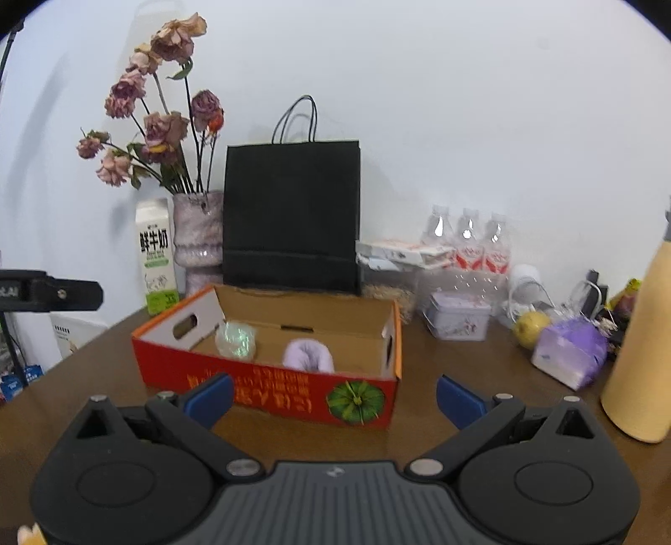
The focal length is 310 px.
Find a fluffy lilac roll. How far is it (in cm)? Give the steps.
Position in the image: (308, 356)
Edges: (283, 354), (331, 356)
Size in the image = √((331 - 283)² + (356 - 354)²) = 48 px
True size ≈ 5.6 cm
Distance from the camera = focal length · true size / size in the image = 310 · 5.6 / 48 = 36.2 cm
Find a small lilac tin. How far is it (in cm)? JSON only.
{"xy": [458, 321], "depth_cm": 50.5}
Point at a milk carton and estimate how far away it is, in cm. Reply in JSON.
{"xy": [156, 258], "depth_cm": 53.7}
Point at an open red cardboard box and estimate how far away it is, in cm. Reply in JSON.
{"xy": [269, 390], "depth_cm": 31.2}
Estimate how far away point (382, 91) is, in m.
0.513
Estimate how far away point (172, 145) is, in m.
0.428
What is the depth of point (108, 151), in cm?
40.6
